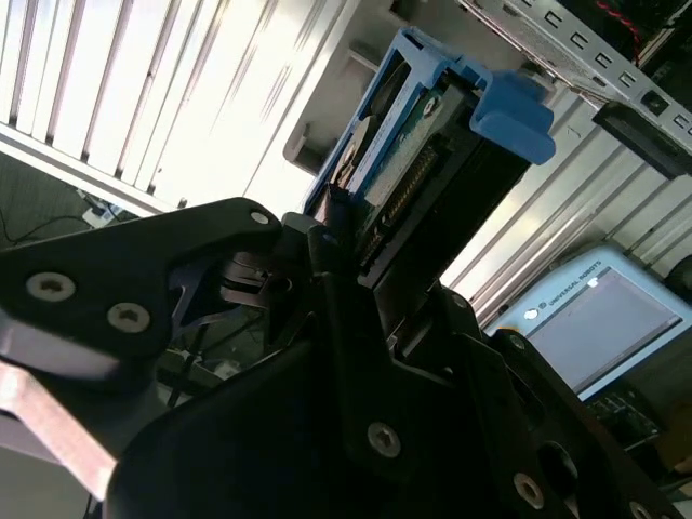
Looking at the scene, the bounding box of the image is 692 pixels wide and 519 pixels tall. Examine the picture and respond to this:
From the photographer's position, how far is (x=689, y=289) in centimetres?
56.6

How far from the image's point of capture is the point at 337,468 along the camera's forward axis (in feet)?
0.20

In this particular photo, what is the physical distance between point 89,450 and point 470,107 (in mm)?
101

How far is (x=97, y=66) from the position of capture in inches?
17.50

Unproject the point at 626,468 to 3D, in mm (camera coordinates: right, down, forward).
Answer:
(58, 43, 87)

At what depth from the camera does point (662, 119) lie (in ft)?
0.95

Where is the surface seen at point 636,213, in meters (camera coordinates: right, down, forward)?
(0.361, -0.054, 0.523)

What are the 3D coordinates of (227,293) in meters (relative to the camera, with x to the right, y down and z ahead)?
(-0.029, 0.009, 0.106)

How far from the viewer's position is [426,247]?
0.12m

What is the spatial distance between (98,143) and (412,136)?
0.48 meters

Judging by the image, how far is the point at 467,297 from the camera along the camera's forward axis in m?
0.60

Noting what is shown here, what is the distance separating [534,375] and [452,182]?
54 millimetres

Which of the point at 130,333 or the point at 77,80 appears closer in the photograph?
the point at 130,333

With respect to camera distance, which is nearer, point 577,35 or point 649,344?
point 577,35

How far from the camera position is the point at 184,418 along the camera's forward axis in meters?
0.06

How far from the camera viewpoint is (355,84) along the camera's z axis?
441 mm

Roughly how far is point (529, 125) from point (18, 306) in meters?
0.10

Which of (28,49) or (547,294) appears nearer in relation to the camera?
(28,49)

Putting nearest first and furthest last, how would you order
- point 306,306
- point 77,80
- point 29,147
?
point 306,306
point 77,80
point 29,147

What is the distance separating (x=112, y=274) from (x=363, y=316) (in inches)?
1.88

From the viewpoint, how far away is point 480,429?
7.7 centimetres

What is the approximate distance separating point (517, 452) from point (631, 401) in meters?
2.25

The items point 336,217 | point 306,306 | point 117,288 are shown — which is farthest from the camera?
point 336,217
